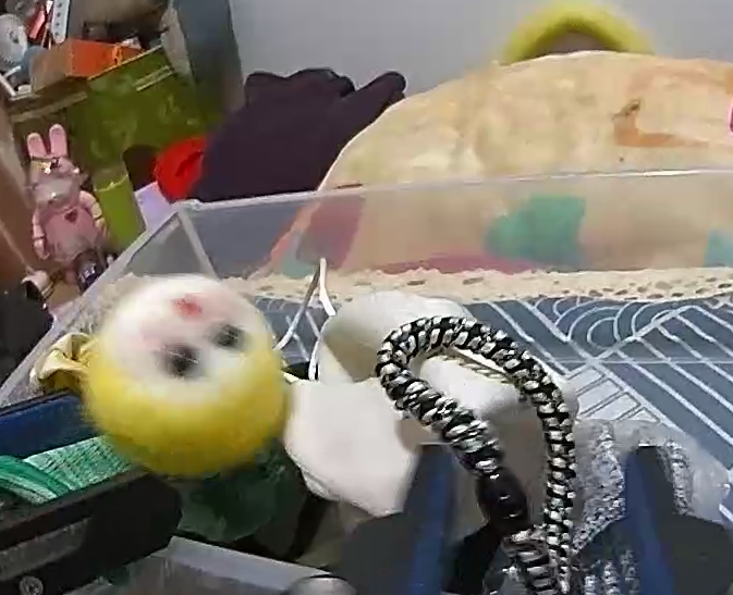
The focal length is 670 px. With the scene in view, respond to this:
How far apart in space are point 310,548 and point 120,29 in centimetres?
178.6

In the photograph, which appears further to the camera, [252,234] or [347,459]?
[252,234]

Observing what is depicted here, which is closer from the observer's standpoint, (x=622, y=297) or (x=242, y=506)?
(x=242, y=506)

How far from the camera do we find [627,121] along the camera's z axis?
0.619m

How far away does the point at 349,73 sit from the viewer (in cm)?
167.7

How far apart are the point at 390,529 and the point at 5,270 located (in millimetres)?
1942

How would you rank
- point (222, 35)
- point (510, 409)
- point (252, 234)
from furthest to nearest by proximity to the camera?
point (222, 35), point (252, 234), point (510, 409)

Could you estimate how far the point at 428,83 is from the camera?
1.604 m

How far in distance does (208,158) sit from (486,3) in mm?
918

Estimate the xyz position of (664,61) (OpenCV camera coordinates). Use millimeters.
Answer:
(332, -278, 690)

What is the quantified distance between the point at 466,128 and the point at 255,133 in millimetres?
270

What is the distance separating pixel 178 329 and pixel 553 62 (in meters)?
0.707

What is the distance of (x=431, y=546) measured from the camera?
90mm

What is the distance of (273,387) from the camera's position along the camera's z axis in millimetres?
152

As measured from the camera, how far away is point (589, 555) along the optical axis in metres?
0.134

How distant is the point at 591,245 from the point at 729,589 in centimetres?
17.6

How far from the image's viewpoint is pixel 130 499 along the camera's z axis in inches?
5.09

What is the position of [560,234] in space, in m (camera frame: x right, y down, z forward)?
(0.069, -0.023, 0.235)

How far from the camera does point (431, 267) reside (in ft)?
0.866

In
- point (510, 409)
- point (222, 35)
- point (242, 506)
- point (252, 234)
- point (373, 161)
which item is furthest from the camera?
point (222, 35)

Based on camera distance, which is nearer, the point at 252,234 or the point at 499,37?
the point at 252,234

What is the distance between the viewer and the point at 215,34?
161.7cm

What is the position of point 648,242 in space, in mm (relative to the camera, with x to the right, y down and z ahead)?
(98, -20, 221)
